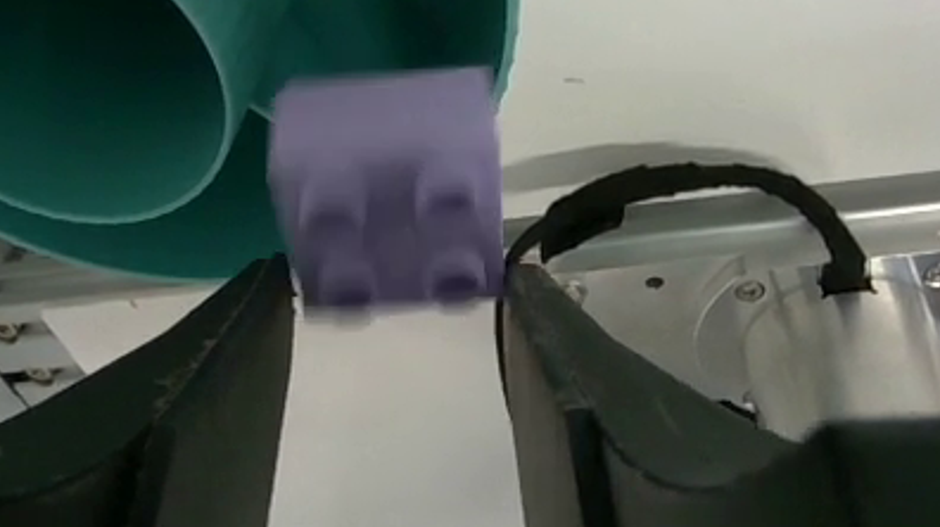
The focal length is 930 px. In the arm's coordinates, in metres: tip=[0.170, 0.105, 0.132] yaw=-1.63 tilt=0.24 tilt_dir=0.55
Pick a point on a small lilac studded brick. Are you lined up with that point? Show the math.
Small lilac studded brick: at (383, 162)
Spot straight below the gripper: (394, 280)
Error right in the picture ≈ -0.001 m
Error up in the picture ≈ 0.024 m
Picture right, in the arm's axes = (cos(yaw), sin(yaw)) = (cos(-1.63), sin(-1.63)) = (-0.059, -0.998)
Picture up, in the arm's axes = (-sin(yaw), cos(yaw)) = (0.998, -0.059)
Move = error right × picture right + error up × picture up = -0.001 × (-0.059, -0.998) + 0.024 × (0.998, -0.059) = (0.024, 0.000) m
Goal = tip + move = (0.170, 0.105) + (0.024, 0.000) = (0.194, 0.105) m
Length of the move = √(0.024² + 0.000²) = 0.024 m
Lined up (within 0.02 m)? 0.024 ≥ 0.02, so no
